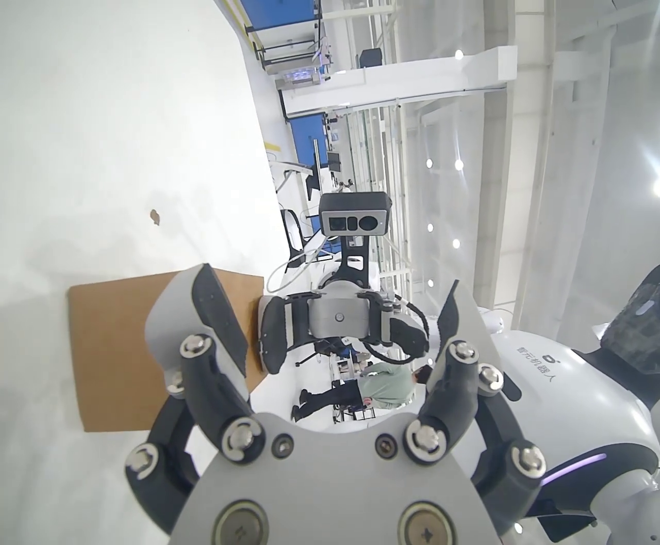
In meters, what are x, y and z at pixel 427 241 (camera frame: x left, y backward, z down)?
(-2.507, -6.759, -0.865)

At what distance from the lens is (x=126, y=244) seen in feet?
0.572

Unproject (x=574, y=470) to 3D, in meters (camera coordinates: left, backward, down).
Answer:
(-0.320, -0.291, 0.267)

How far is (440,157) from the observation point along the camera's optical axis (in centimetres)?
574.2

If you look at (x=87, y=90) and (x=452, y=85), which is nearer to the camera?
(x=87, y=90)

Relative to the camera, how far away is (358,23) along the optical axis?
4.821m

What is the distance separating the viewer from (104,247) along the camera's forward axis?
0.510 ft

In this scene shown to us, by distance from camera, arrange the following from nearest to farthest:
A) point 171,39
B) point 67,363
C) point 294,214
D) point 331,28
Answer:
point 67,363
point 171,39
point 294,214
point 331,28

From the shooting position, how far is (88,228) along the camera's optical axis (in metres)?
0.146

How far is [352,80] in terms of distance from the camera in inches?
174.32

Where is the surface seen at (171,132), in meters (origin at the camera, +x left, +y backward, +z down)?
(0.178, -0.256, -0.152)

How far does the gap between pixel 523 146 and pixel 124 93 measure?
18.072 ft

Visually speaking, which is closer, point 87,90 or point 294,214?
point 87,90

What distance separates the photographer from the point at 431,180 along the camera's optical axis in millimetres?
6191

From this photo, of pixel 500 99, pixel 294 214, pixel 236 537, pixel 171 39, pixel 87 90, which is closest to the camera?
pixel 236 537

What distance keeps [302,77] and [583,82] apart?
4.467m

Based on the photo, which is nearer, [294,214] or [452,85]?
[294,214]

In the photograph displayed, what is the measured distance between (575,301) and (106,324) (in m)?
5.865

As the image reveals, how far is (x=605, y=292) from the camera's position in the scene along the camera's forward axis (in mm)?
3495

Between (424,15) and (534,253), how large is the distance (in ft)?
16.548

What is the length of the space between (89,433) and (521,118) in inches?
217.75

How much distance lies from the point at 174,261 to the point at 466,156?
241.63 inches

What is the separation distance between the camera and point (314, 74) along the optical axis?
14.565ft
